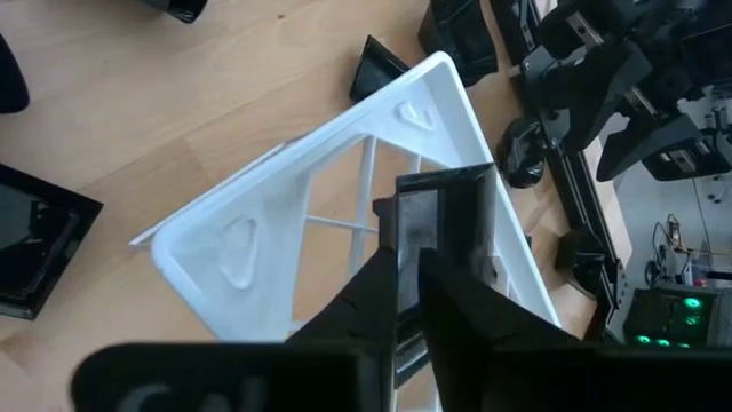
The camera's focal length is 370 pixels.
Along the approach vector, what's the offset from the TCP to the square black dish at column 49, row 215? In cm, please. Return JSON.
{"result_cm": 7.3}
lateral offset of the square black dish at column 49, row 215 from the gripper fingers? In cm, please. Return JSON. Positive means right.
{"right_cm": -16.8}
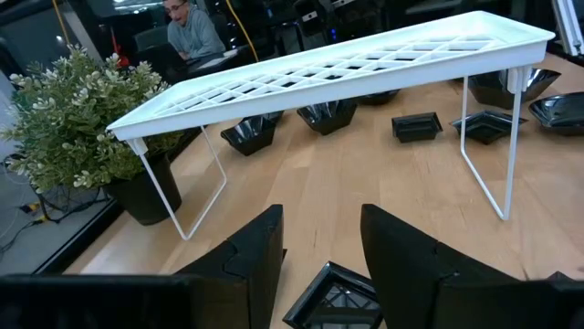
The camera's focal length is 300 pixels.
Along the approach vector, what's the offset from the TCP to the small green potted plant at column 71, row 99? In cm, please. Return JSON.
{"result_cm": 19.6}
lateral offset of the small green potted plant at column 71, row 99 from the gripper fingers? In cm, please. Return JSON. Positive means right.
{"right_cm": -23.0}
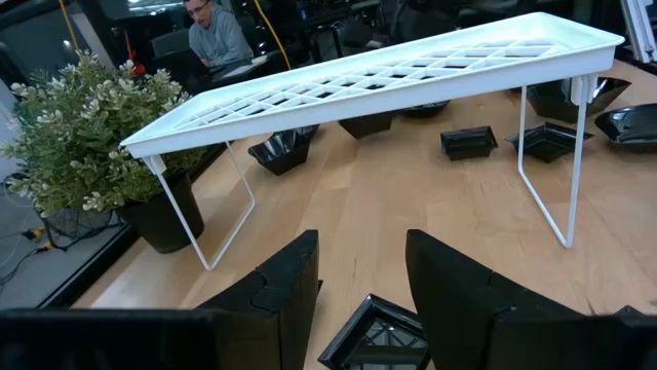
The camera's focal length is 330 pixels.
Along the approach vector, what's the offset from the TCP to the small green potted plant at column 83, row 109? In cm, please. Return JSON.
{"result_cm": 19.3}
lateral offset of the small green potted plant at column 83, row 109 from the gripper fingers? In cm, please. Return JSON. Positive means right.
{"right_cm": -22.5}
